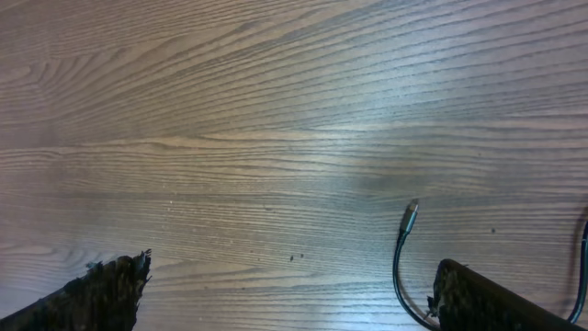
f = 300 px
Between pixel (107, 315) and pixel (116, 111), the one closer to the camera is pixel (107, 315).
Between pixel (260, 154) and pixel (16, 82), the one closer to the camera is pixel (260, 154).
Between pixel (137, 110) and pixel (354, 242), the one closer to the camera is pixel (354, 242).
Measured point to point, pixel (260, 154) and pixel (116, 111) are 219 mm apart.
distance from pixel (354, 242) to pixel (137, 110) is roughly 318 mm
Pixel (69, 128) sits 433 mm from the camera.
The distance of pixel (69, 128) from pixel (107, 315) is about 459 mm.
